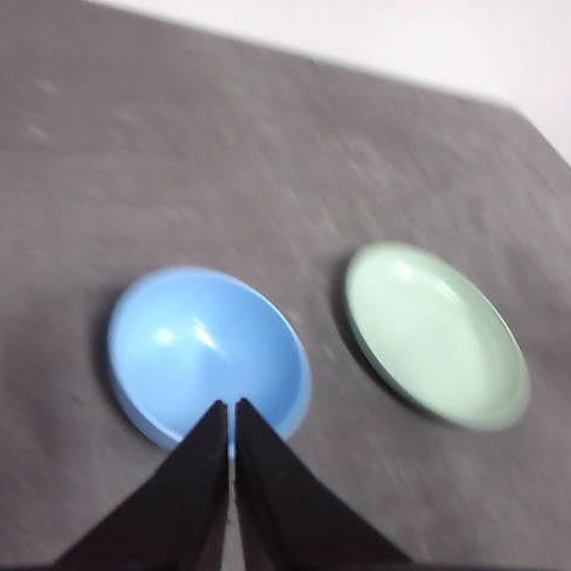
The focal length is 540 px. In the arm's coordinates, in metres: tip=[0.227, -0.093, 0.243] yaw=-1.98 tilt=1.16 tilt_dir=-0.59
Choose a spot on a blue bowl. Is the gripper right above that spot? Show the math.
Blue bowl: pixel (195, 338)
Where the gripper would land: below the picture
Gap right in the picture ~ 0.049 m
Gap up in the picture ~ 0.185 m
Picture right, in the arm's axes = (cos(yaw), sin(yaw)) = (cos(-1.98), sin(-1.98)) = (-0.398, -0.917)
Picture up, in the arm's axes = (-sin(yaw), cos(yaw)) = (0.917, -0.398)
Move = gap right * picture right + gap up * picture up = 0.049 * (-0.398, -0.917) + 0.185 * (0.917, -0.398) = (0.150, -0.119) m
Goal = tip + move = (0.227, -0.093) + (0.150, -0.119) = (0.377, -0.212) m
Length of the move = sqrt(0.150**2 + (-0.119)**2) = 0.191 m
Lined up (within 0.02 m)? 0.191 >= 0.02, so no
